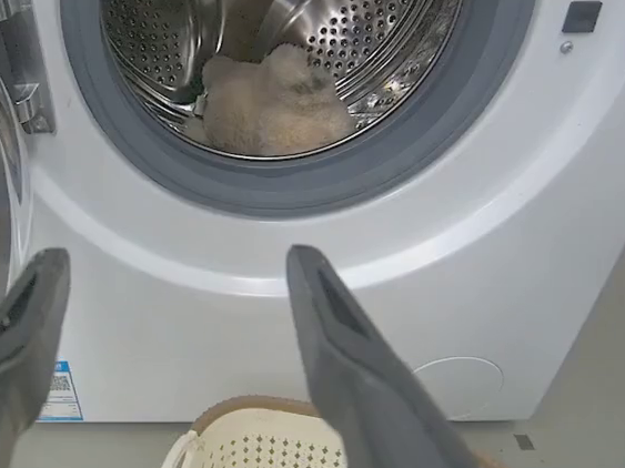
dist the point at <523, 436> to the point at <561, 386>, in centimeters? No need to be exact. 11cm
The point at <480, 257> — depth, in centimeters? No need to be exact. 53cm
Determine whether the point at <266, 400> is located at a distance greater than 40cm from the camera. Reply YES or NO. YES
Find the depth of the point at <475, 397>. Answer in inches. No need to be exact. 26in
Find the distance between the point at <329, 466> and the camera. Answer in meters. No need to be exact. 0.56m
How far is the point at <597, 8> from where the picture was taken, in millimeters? 432mm
